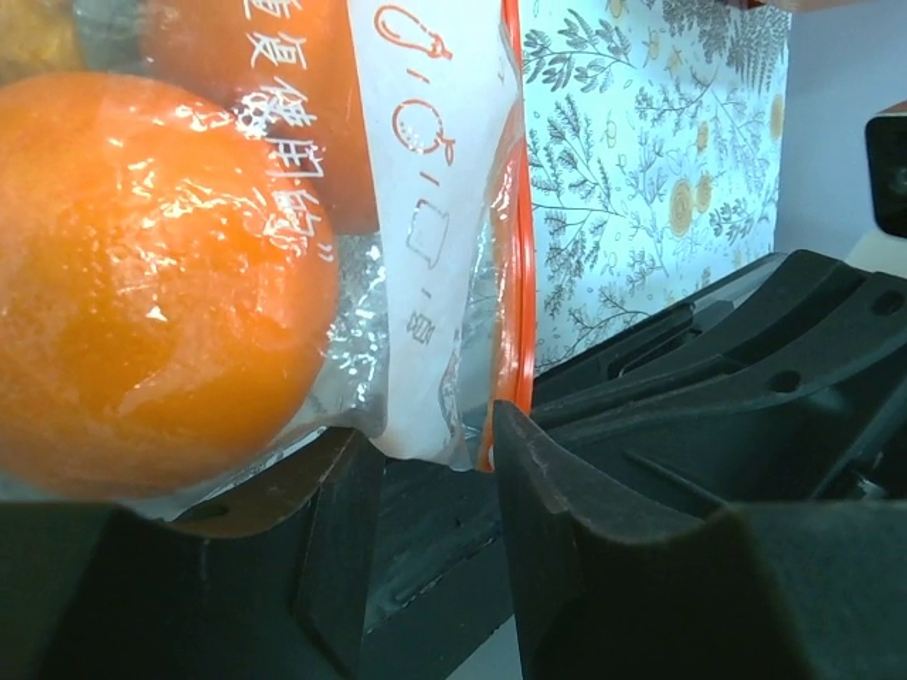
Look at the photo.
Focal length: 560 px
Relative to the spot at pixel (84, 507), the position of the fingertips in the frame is higher.
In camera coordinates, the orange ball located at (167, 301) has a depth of 3.4 inches.
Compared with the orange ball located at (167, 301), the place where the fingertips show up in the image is lower.
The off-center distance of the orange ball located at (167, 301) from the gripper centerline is 1.6 inches to the left.
